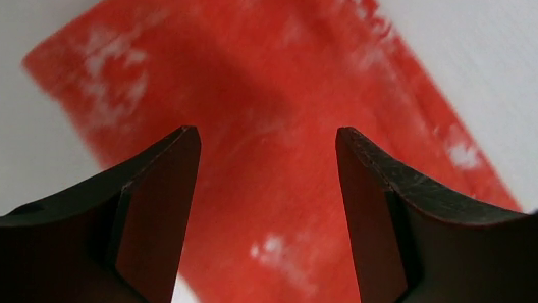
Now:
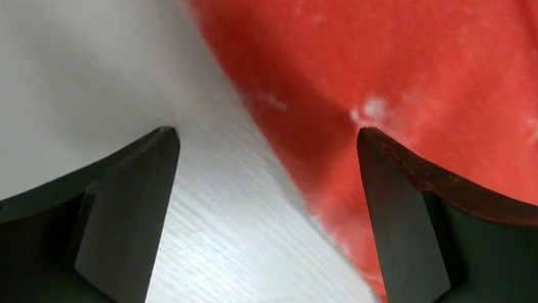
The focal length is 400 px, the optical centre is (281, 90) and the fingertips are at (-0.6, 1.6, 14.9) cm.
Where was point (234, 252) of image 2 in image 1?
out of view
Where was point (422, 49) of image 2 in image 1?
[310, 198]
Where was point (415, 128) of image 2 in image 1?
[310, 261]
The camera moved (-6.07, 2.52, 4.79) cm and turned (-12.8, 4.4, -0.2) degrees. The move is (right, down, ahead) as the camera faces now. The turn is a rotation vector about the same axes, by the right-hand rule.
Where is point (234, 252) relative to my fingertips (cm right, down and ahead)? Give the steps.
In image 1: out of view, so can't triangulate
Depth by eye ~ 17.2 cm
Right of the camera = (x - centre x) * depth / focal length = (234 - 281) * 17.2 / 400 = -2.0 cm
Down from the camera = (y - centre y) * depth / focal length = (252 - 90) * 17.2 / 400 = 7.0 cm
Offset = (right, down, depth) - fingertips = (-2.0, 7.0, 17.2) - (-0.6, 1.6, 14.9) = (-1.4, 5.4, 2.3) cm
Between the fingers? no
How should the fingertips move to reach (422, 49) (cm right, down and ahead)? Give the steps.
In image 1: (310, 198)
Lens distortion: small
Without the rotation = (310, 198) rotated by (12.8, -4.4, 0.2) degrees = (278, 106)
Shift in x = 278 - 422 = -144 px
Pixels from centre = 278 - 281 = -3 px
Depth = (focal length * move right - pixels from centre * move ahead) / shift = (400 * (-6.07) - (-3) * 4.79) / (-144) = (-2428 - (-14.37)) / (-144) = -2413.63 / (-144) = 16.8 cm
Right of the camera = (x - centre x) * depth / focal length = (422 - 281) * 16.8 / 400 = 5.9 cm
Down from the camera = (y - centre y) * depth / focal length = (49 - 90) * 16.8 / 400 = -1.7 cm
Offset = (right, down, depth) - fingertips = (5.9, -1.7, 16.8) - (-0.6, 1.6, 14.9) = (6.5, -3.3, 1.9) cm
Between the fingers? no
